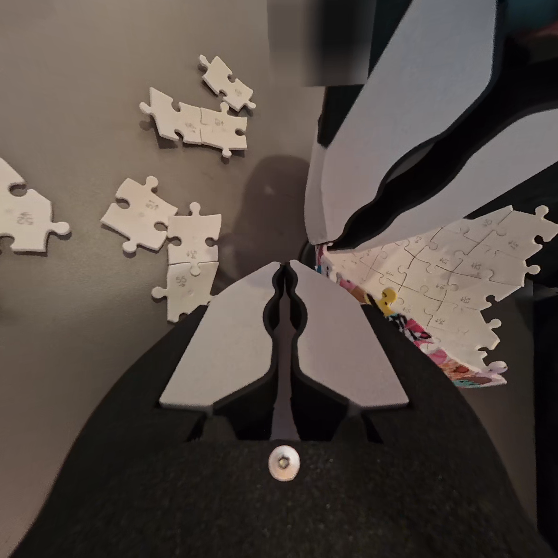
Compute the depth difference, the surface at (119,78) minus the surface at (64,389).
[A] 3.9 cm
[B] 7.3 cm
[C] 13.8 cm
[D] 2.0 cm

A

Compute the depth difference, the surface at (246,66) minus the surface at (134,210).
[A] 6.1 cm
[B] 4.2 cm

A

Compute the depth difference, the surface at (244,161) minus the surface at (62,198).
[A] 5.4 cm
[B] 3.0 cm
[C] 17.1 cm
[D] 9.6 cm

A

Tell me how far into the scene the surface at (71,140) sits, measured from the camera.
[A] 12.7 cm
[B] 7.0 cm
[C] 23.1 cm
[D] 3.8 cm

A

